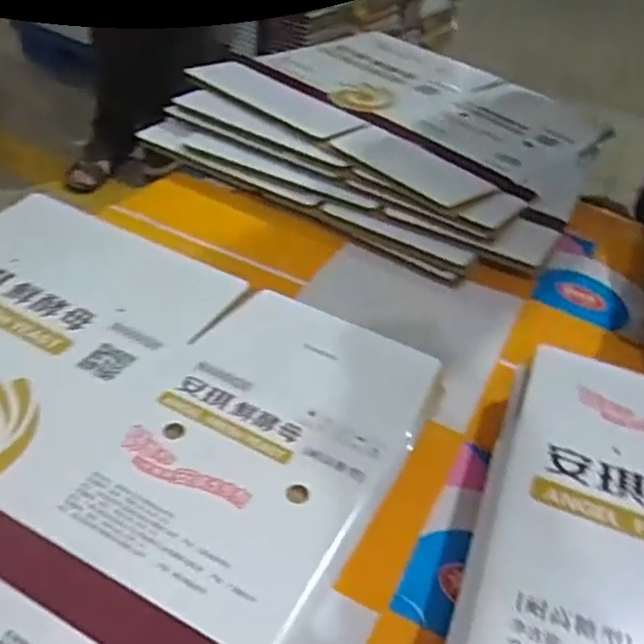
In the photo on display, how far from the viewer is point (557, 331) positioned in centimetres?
96.3

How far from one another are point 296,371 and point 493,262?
399 millimetres

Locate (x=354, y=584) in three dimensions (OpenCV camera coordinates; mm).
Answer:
(32, 261, 670)

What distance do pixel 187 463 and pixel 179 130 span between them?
0.718 m

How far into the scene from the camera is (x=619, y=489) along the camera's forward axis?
60.9cm

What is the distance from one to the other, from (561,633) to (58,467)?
42.8cm

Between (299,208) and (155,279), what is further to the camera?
(299,208)

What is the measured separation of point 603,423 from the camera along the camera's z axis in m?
0.676

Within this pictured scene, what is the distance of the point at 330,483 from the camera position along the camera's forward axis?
0.598 m

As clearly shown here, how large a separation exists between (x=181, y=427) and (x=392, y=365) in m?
0.233

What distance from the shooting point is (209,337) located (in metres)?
0.738

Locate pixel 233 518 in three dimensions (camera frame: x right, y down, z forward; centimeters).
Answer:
(-7.4, 16.2, 55.7)

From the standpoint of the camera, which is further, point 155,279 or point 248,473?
point 155,279

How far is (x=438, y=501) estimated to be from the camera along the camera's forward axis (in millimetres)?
675

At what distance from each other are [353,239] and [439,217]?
134 millimetres

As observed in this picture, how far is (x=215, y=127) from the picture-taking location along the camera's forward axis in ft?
3.752

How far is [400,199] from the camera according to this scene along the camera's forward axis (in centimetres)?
100.5

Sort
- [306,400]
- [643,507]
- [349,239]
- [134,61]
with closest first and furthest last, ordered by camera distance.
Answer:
[643,507], [306,400], [349,239], [134,61]

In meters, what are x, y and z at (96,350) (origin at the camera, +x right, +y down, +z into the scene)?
(-0.237, 0.030, 0.709)

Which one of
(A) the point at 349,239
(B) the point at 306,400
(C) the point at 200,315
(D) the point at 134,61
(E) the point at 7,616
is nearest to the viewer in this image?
(E) the point at 7,616

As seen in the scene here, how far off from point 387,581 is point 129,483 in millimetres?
276

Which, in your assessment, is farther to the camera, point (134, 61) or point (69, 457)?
point (134, 61)

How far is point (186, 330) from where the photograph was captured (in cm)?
74.4
